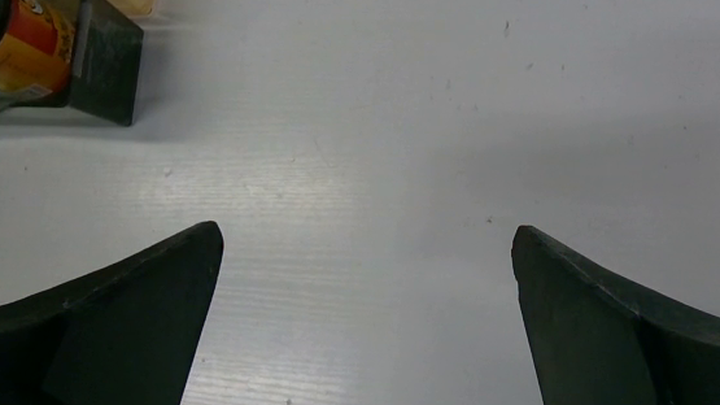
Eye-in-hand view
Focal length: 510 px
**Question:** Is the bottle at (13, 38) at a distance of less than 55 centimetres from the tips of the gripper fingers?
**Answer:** yes

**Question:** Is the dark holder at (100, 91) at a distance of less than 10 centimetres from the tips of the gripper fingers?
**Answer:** no

